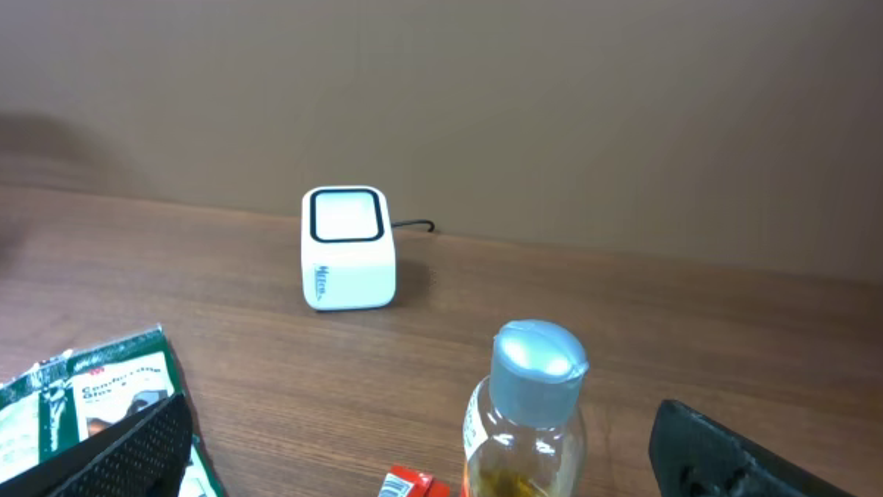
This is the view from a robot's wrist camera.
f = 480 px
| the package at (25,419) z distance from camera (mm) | 315 |
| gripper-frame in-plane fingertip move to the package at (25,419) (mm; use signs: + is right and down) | (-265, 164) |
